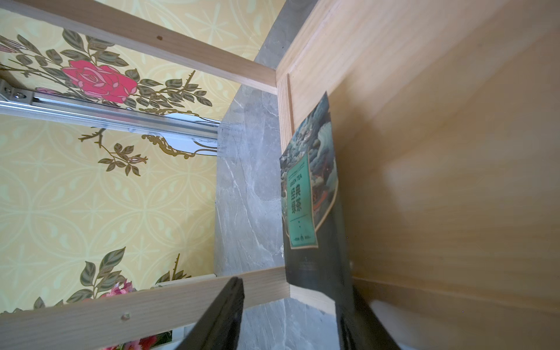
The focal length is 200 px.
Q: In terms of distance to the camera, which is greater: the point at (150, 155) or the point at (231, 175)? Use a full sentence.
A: When the point at (150, 155) and the point at (231, 175) are compared by camera distance, the farther is the point at (150, 155).
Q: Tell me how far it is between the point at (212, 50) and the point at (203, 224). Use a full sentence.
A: The point at (203, 224) lies at a distance from the point at (212, 50) of about 18.8 inches.
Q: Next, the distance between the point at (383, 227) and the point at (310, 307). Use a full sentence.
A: The Euclidean distance from the point at (383, 227) to the point at (310, 307) measures 4.2 inches.
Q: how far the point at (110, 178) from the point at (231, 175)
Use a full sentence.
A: As the crow flies, the point at (110, 178) to the point at (231, 175) is 12.3 inches.
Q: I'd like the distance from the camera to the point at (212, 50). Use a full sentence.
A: The camera sees the point at (212, 50) at a depth of 6.2 inches.
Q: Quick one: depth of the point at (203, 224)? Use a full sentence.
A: The distance from the camera to the point at (203, 224) is 21.5 inches.
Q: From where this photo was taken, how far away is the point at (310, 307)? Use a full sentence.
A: The scene depth at the point at (310, 307) is 6.2 inches.
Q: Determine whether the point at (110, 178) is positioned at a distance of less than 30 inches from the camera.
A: Yes.
